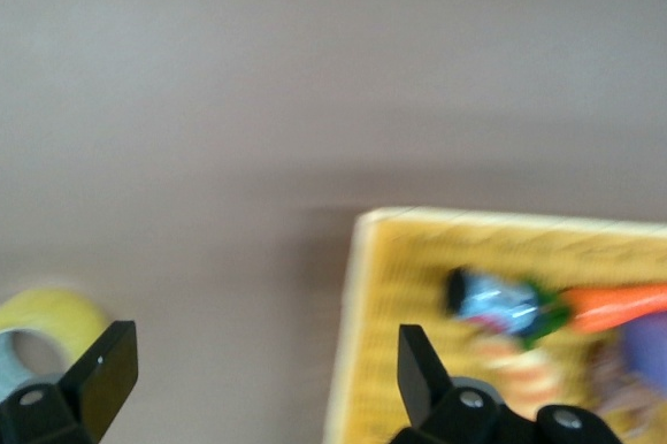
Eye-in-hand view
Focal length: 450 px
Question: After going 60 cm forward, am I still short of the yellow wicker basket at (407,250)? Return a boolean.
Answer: false

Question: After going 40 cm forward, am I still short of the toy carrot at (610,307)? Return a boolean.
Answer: false

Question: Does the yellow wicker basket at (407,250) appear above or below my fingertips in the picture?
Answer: In the picture, the yellow wicker basket at (407,250) is above the fingertips.

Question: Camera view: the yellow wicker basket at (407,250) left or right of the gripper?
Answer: Right, no doubt.

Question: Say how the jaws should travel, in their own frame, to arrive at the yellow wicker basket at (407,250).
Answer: It's 0.113 m to the right, 0.043 m down and 0.251 m forward in the gripper's frame.

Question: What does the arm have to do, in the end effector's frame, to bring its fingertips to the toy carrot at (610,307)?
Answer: Measured from the fingertips in the gripper's own frame, the toy carrot at (610,307) lies 0.300 m to the right, 0.095 m down and 0.234 m forward.

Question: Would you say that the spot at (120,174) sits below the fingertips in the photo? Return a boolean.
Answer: False.

